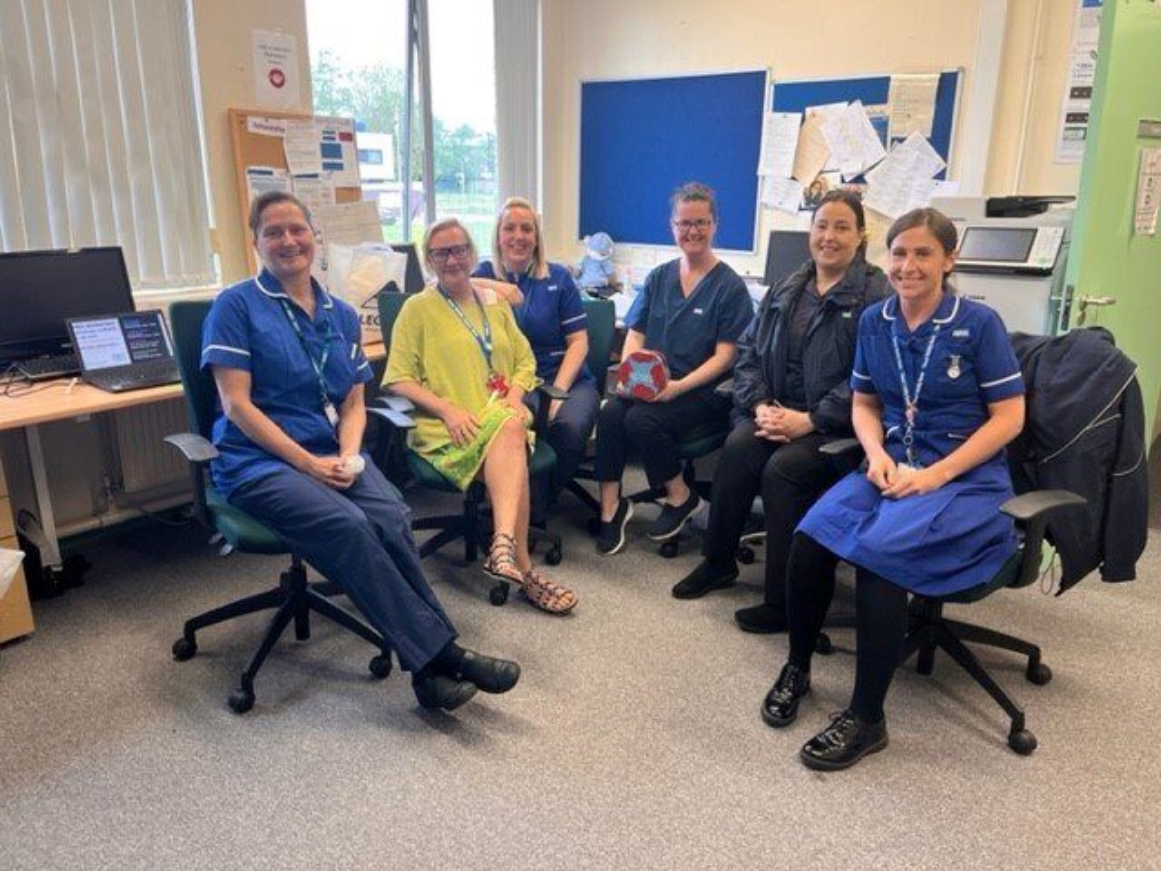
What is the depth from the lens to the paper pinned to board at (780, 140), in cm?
402.3
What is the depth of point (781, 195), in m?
4.059
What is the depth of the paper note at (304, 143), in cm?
340.0
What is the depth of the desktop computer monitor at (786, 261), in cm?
379.1
